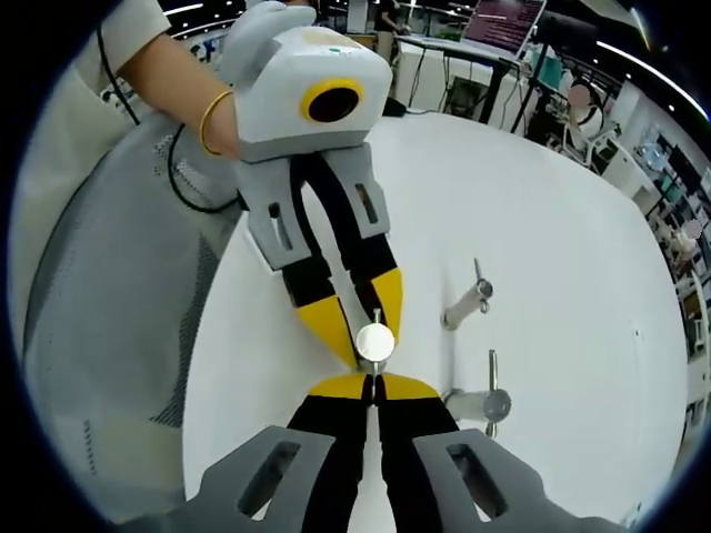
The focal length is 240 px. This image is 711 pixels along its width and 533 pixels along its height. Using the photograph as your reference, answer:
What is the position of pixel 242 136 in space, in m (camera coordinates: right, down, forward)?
(-0.056, -0.061, 0.082)

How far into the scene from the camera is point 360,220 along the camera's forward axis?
0.432ft

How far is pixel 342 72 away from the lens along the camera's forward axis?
0.218ft

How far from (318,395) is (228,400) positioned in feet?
0.400

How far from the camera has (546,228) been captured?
0.830ft

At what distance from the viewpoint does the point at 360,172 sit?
13.3 centimetres

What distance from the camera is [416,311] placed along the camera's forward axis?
189mm

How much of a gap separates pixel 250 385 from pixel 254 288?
3.34 inches

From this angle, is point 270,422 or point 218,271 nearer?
point 270,422

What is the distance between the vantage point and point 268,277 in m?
0.198

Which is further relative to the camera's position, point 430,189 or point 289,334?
point 430,189

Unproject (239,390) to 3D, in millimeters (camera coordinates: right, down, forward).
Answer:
(-99, 92, 147)

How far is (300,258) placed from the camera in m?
0.113

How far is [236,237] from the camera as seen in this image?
0.219 m

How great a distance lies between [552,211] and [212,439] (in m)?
0.494

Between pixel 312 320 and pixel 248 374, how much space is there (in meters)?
0.095

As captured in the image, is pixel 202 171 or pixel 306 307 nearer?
pixel 306 307
